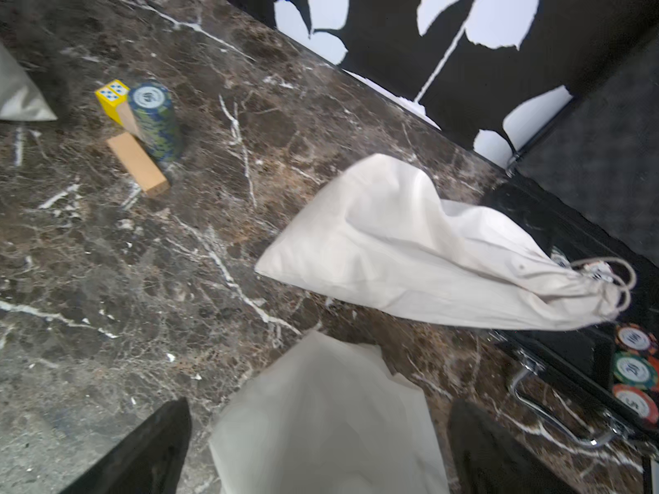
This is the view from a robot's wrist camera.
the brown box at [123, 145] camera range:
30 cm
required end effector move to reach the yellow die:
23 cm left, 10 cm up and 28 cm forward
the cream cloth soil bag at [392, 249] depth along approach from the fingertips:
15 cm
the cream cloth soil bag at [392, 249] left or right of hand:
Right
jaw alignment to the brown box at [123, 145]:
21 cm left and 5 cm up
